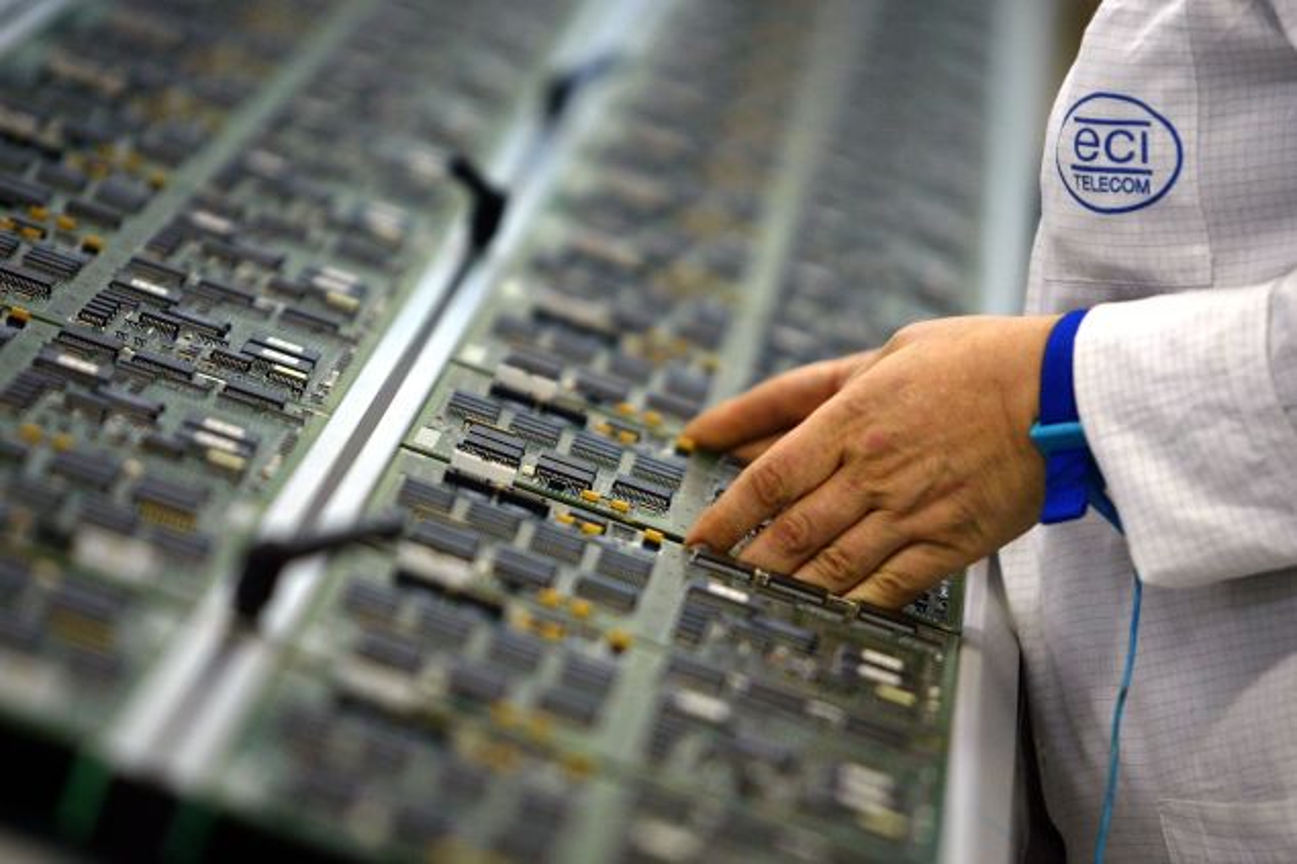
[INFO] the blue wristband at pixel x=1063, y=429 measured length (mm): 65
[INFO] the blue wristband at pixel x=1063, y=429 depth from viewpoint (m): 0.67
